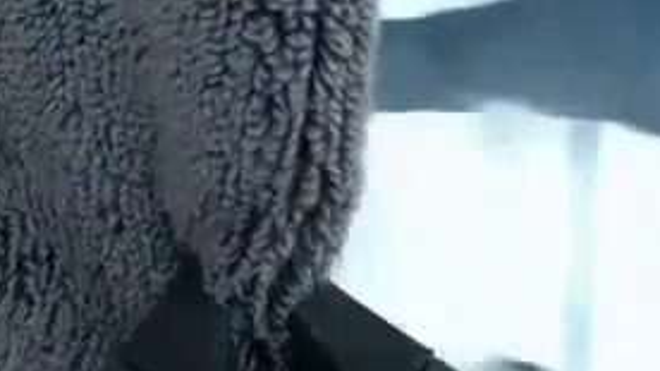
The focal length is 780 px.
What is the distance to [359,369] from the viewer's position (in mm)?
74

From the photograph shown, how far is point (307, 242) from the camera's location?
9.4cm

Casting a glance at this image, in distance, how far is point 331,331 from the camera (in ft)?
0.27

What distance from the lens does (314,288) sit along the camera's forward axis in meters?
0.09

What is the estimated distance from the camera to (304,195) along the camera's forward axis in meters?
0.09

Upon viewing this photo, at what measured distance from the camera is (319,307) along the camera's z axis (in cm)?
8.8

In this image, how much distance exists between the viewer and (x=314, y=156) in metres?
0.09

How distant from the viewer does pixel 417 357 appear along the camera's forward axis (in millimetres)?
78

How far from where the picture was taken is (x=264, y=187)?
95 millimetres
